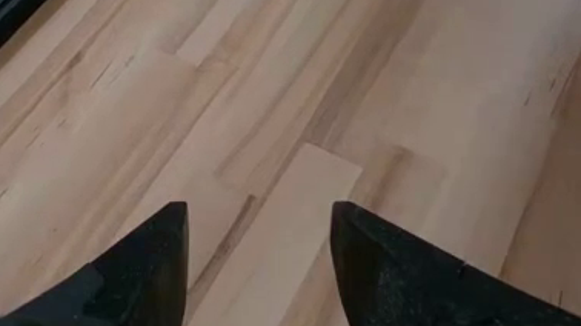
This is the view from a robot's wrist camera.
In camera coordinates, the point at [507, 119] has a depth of 0.34 m.
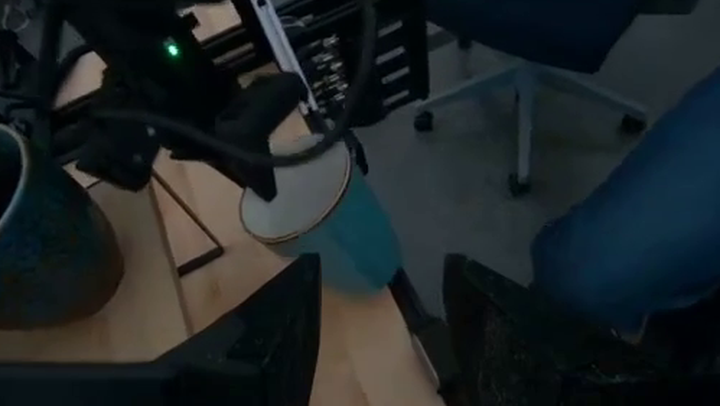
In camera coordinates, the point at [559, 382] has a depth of 0.06 m.
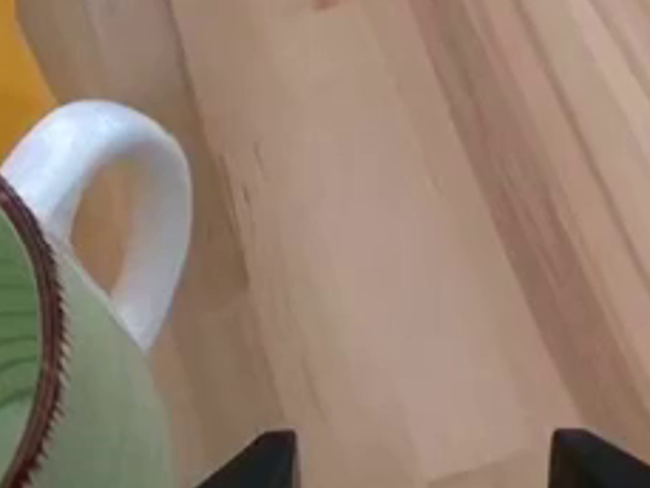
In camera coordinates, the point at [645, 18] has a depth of 0.46 m.
